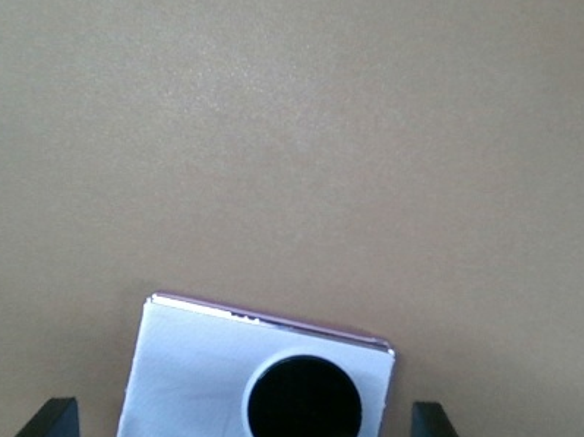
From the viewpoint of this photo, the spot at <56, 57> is 184 mm away.
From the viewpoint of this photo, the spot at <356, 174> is 180 mm away.
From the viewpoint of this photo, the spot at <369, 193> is 180 mm away.
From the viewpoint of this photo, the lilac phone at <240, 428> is 159 mm away.
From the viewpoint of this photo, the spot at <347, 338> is 169 mm away.
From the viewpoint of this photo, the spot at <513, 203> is 179 mm away.
